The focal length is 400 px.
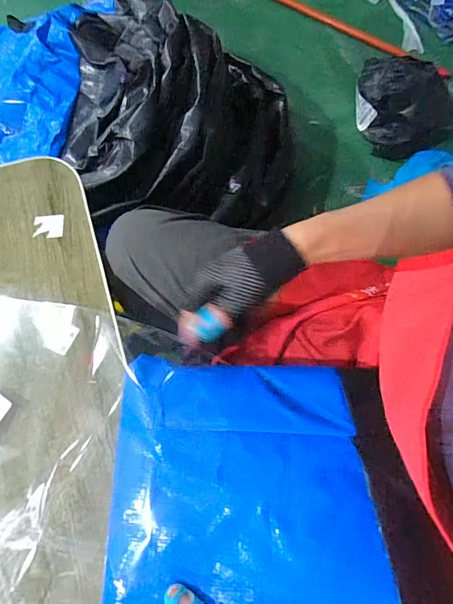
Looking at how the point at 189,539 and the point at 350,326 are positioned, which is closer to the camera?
the point at 189,539

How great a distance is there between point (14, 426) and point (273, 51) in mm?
1348

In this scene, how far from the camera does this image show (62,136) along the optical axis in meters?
0.815

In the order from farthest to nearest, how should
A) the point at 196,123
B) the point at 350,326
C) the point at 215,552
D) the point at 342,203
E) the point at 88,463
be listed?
the point at 342,203
the point at 196,123
the point at 350,326
the point at 88,463
the point at 215,552

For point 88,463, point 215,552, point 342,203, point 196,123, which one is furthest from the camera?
point 342,203

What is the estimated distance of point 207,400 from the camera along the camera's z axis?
13.99 inches

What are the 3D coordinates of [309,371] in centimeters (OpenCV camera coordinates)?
(7.5, 5.9, 38.4)

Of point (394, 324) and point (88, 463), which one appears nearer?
point (394, 324)

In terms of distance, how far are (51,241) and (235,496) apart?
32.5 cm

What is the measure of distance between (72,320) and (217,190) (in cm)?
43.3

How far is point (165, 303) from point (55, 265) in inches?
5.18

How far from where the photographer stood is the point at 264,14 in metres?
1.262

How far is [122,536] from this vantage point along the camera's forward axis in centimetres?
33.3

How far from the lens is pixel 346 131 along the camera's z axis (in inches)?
43.64

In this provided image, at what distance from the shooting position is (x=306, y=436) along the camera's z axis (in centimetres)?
33.9

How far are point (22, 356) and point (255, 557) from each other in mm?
277

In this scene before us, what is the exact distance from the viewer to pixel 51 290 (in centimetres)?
42.7

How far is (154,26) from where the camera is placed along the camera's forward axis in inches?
30.97

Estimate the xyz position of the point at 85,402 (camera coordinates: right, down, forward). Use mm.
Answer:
(-136, 90, 394)

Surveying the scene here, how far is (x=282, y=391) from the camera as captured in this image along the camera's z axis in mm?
367

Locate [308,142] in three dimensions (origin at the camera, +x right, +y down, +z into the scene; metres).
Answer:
(0.217, -0.439, 1.037)

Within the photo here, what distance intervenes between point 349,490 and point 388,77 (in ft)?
3.252

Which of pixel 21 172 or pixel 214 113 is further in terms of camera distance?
pixel 214 113
